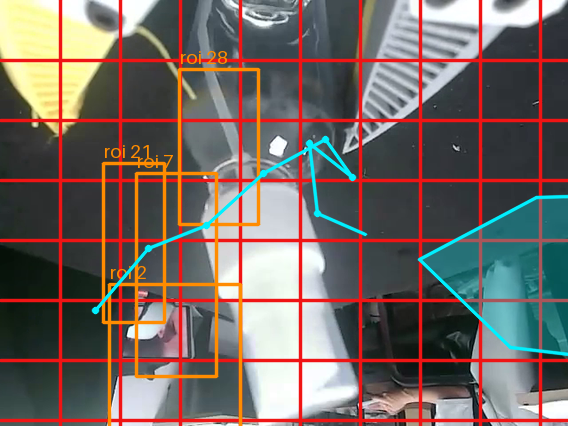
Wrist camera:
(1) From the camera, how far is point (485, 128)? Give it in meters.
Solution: 0.212 metres
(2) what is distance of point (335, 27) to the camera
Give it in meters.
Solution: 0.168 metres
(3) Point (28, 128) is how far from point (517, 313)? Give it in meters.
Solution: 1.115 metres
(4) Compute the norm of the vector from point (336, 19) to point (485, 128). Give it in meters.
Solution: 0.101 metres
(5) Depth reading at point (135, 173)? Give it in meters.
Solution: 0.252 metres
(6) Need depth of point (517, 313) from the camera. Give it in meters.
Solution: 1.028 metres
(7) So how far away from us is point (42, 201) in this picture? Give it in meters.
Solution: 0.281 metres
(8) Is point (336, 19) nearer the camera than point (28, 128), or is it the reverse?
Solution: Point (336, 19)
